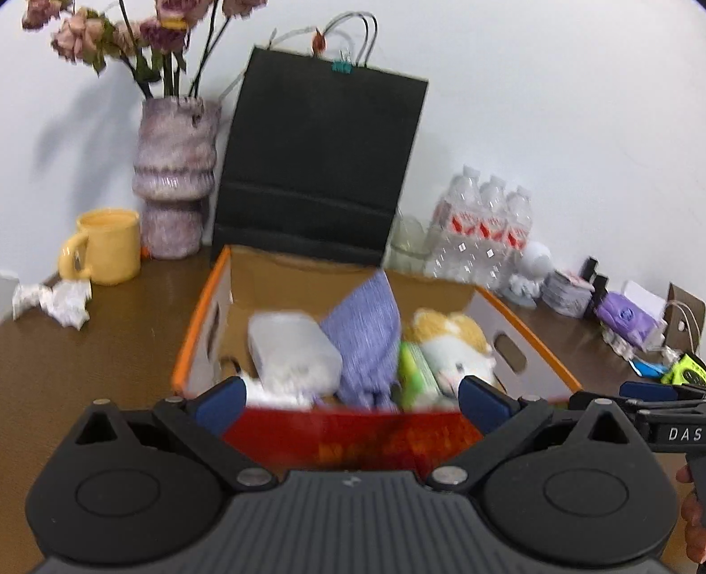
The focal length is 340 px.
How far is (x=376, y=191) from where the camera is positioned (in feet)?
1.486

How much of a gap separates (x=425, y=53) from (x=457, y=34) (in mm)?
79

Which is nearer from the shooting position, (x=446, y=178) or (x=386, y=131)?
(x=386, y=131)

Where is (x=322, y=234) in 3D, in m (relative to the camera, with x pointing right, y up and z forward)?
(-0.043, 0.075, 0.474)

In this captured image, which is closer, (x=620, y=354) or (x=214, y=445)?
(x=214, y=445)

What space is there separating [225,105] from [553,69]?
633 mm

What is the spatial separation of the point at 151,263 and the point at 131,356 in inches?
8.59

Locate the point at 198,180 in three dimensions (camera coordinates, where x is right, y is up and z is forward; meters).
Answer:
(-0.221, 0.153, 0.426)

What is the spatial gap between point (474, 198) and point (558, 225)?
266 mm

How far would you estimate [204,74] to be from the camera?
43.6 cm

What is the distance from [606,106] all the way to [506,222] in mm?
429

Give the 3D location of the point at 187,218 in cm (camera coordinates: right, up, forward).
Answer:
(-24.8, 10.4, 45.3)

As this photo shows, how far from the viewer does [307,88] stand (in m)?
0.393

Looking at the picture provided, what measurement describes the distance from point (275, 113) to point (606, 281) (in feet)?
2.568

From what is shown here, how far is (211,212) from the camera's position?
0.521 meters

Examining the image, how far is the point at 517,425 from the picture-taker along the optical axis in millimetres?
77

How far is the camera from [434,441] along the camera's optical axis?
214 millimetres

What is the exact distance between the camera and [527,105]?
0.521 m

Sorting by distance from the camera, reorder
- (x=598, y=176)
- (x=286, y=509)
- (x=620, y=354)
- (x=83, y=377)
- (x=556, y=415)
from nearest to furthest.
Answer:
(x=286, y=509), (x=556, y=415), (x=83, y=377), (x=620, y=354), (x=598, y=176)

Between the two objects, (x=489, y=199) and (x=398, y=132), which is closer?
(x=398, y=132)

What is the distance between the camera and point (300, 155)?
0.426m

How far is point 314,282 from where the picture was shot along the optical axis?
1.286 ft

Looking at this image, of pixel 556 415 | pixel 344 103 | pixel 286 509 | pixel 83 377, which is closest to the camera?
pixel 286 509
